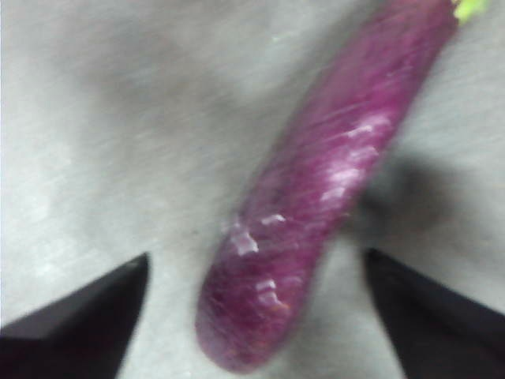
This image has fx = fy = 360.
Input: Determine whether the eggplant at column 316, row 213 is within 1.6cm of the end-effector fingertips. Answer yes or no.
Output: No
